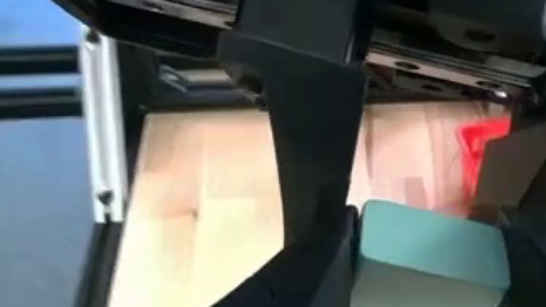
the spot at pixel 156,0/the spot at pixel 234,50 closer to camera: The spot at pixel 234,50.
distant one of the spot at pixel 273,206, the spot at pixel 342,45: The spot at pixel 273,206.
the spot at pixel 354,292 camera range: 0.104 meters.
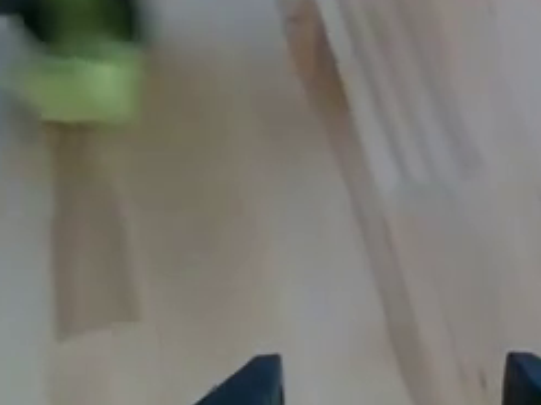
the spot at pixel 412,31 camera range: 0.283 meters.
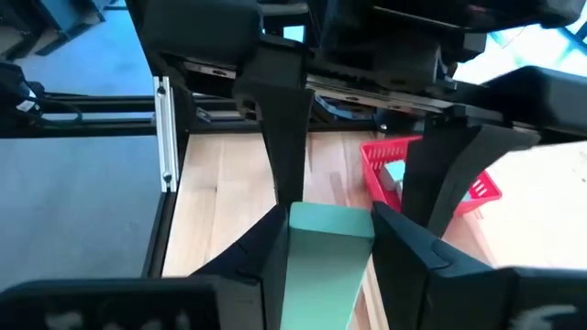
the spot at pixel 315,58 camera range: 0.119 meters.
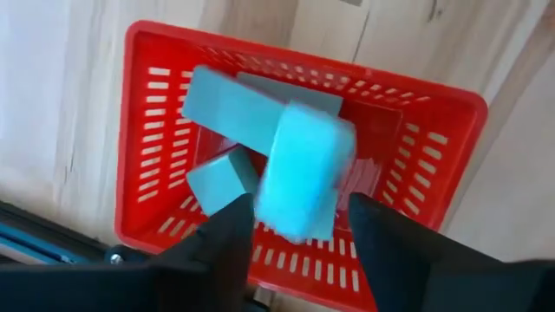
the spot at pixel 186,232 camera range: 0.165 meters.
